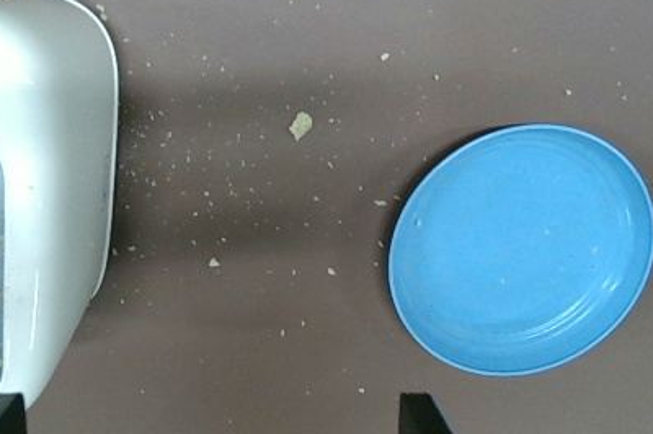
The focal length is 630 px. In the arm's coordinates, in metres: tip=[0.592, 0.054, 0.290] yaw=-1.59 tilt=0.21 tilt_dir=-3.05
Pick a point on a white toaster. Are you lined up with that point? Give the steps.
White toaster: pixel (39, 144)
Spot straight below the gripper: (229, 132)
Error right in the image ~ -0.083 m
Error up in the image ~ 0.035 m
Image right, in the arm's axes = (cos(yaw), sin(yaw)) = (cos(-1.59), sin(-1.59)) = (-0.019, -1.000)
Image up, in the arm's axes = (-sin(yaw), cos(yaw)) = (1.000, -0.019)
Move = error right * image right + error up * image up = -0.083 * (-0.019, -1.000) + 0.035 * (1.000, -0.019) = (0.037, 0.082) m
Target = tip + move = (0.592, 0.054) + (0.037, 0.082) = (0.629, 0.136) m
Length of the move = sqrt(0.037**2 + 0.082**2) = 0.090 m
Lined up (within 0.02 m)? 0.090 >= 0.02, so no
